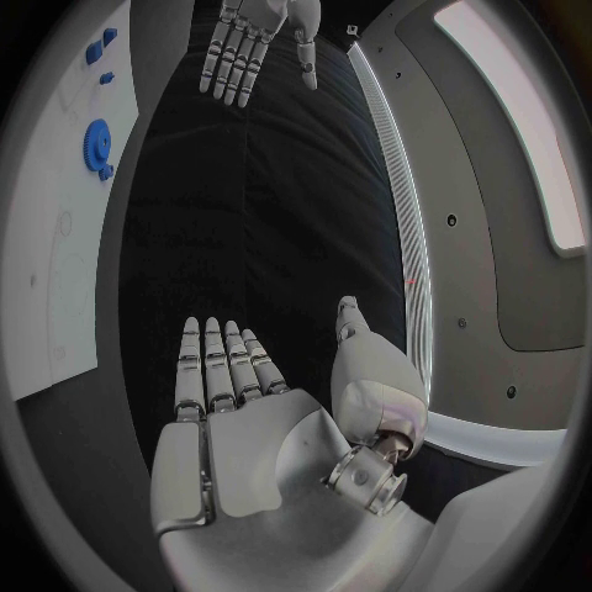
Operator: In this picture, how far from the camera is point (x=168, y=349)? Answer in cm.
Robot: It's about 44.0 centimetres away.
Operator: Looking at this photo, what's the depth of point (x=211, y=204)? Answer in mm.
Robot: That's 554 millimetres.
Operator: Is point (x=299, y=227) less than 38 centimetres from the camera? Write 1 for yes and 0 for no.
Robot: 0
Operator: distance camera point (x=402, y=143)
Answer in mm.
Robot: Depth: 1231 millimetres.
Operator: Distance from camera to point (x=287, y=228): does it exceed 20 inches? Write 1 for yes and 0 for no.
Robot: 1
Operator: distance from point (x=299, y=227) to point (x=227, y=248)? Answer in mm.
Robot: It's about 328 millimetres.
